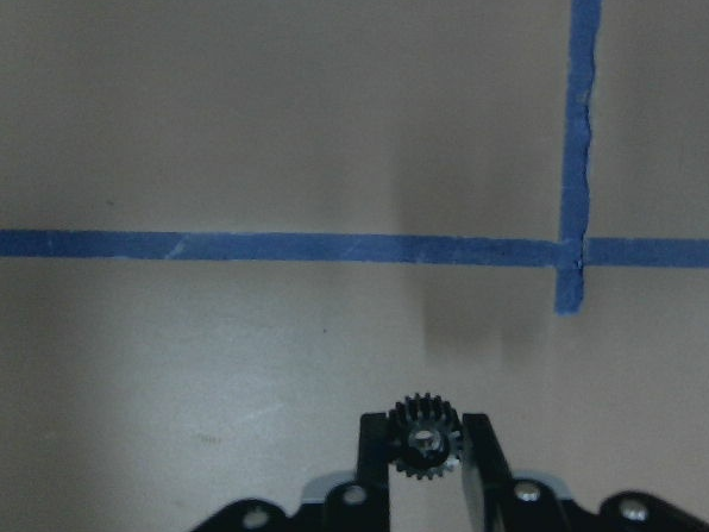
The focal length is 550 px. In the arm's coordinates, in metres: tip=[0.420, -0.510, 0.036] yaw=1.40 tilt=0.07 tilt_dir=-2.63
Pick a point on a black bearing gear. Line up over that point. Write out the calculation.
Black bearing gear: at (421, 438)
Going straight down, the gripper lands at: (423, 449)
Error right in the image ≈ -0.001 m
Error up in the image ≈ 0.004 m
Image right, in the arm's axes = (cos(yaw), sin(yaw)) = (cos(1.40), sin(1.40)) = (0.170, 0.985)
Image up, in the arm's axes = (-sin(yaw), cos(yaw)) = (-0.985, 0.170)
Move = error right · image right + error up · image up = -0.001 · (0.170, 0.985) + 0.004 · (-0.985, 0.170) = (-0.004, 0.000) m
Goal = tip + move = (0.420, -0.510) + (-0.004, 0.000) = (0.416, -0.510) m
Length of the move = √((-0.004)² + 0.000²) = 0.004 m
Lined up to begin with (within 0.02 m)? 0.004 < 0.02, so yes
